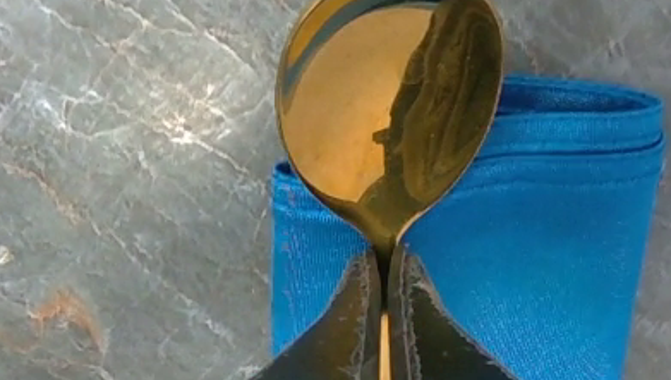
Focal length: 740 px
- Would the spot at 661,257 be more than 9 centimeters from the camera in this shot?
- Yes
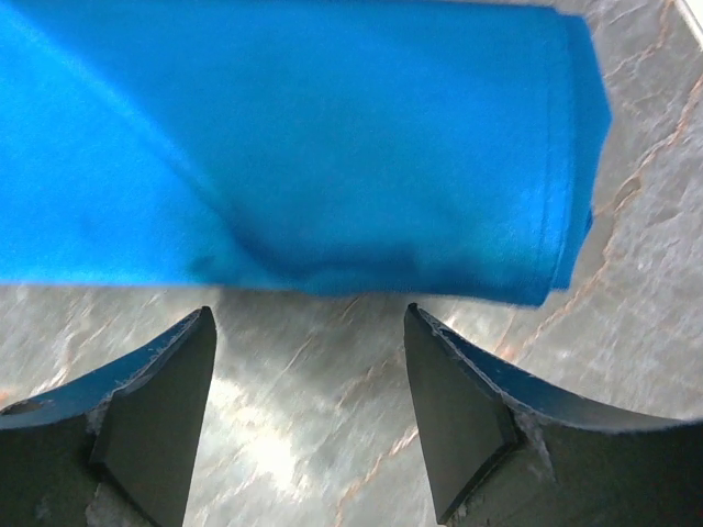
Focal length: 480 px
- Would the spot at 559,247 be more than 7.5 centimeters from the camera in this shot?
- Yes
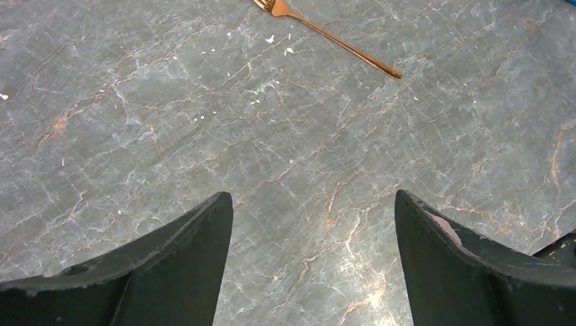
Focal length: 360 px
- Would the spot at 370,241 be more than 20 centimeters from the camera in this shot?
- Yes
